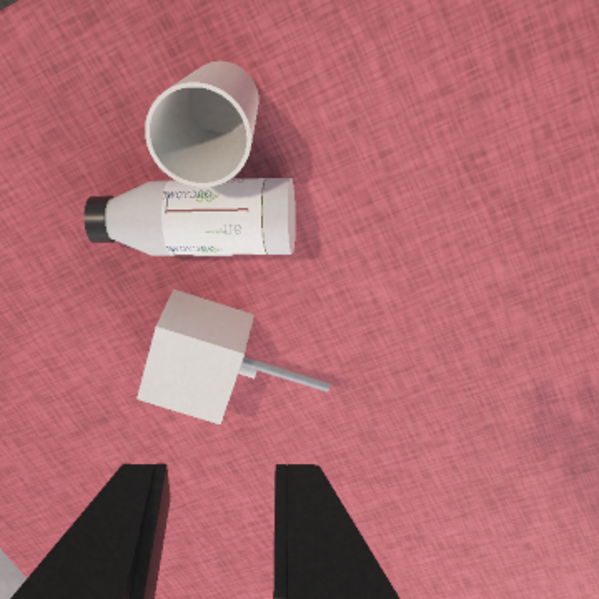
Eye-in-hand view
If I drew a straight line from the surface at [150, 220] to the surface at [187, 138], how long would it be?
~54mm
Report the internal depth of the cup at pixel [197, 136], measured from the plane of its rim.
~72mm
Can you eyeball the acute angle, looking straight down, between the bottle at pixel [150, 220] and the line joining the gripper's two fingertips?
~4 deg
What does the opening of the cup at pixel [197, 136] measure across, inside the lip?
~52mm
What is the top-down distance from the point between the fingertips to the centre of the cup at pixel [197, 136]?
~72mm
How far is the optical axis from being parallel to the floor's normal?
~30 deg
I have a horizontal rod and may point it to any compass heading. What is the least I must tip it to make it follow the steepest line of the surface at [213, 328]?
~90 deg
